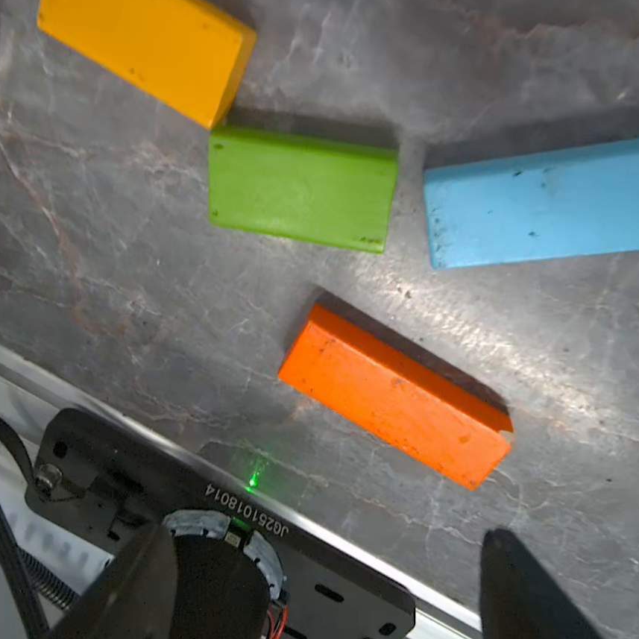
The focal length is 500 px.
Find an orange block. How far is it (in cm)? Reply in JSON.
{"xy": [386, 392], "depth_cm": 18.7}
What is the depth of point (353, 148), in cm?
15.8
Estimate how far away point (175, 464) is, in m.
0.24
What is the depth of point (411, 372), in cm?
18.8
